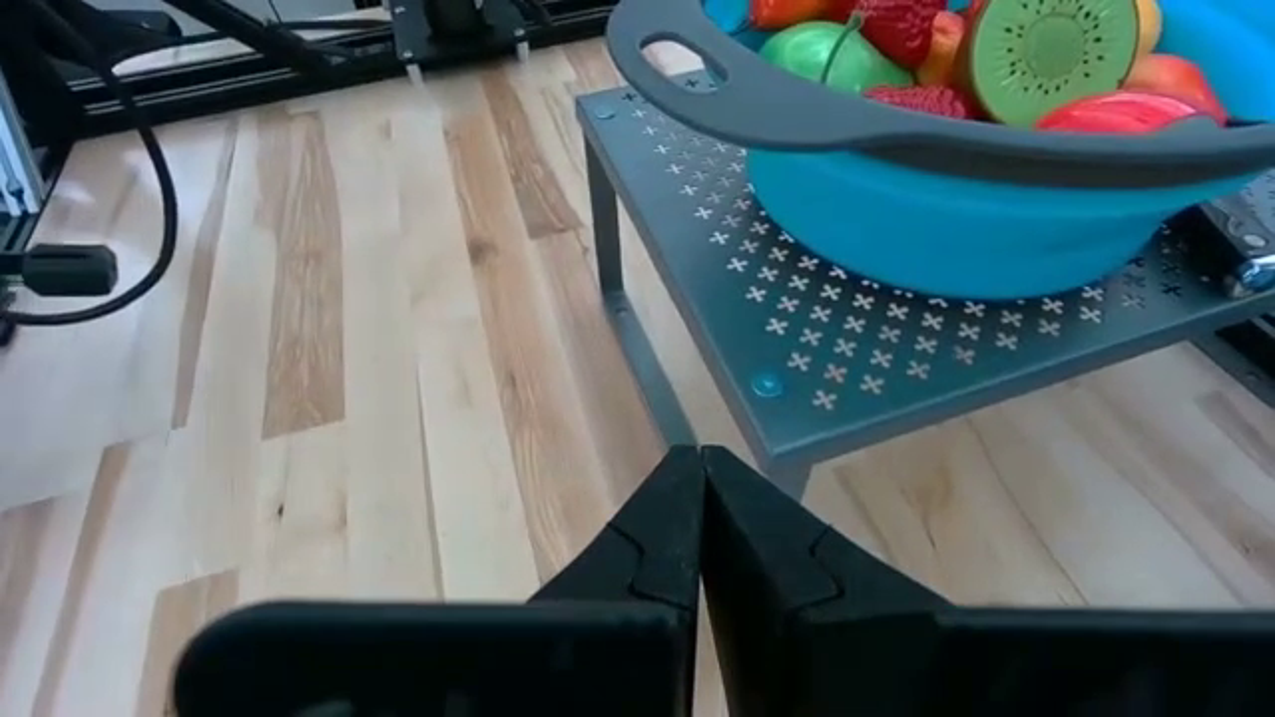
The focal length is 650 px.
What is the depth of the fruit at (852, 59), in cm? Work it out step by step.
True size ≈ 5.0 cm
Opposite edges: (777, 33), (911, 81)
Size in the image = √((911 - 777)² + (81 - 33)²) = 142 px
Distance from the camera = focal length · true size / size in the image = 650 · 5.0 / 142 = 22.9 cm
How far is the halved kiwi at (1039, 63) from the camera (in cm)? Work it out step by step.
True size ≈ 4.7 cm
Opposite edges: (969, 63), (1130, 63)
Size in the image = 1130 - 969 = 161 px
Distance from the camera = focal length · true size / size in the image = 650 · 4.7 / 161 = 19.0 cm
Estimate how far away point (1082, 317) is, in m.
0.208
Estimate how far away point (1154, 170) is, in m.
0.134
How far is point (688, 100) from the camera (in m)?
0.152
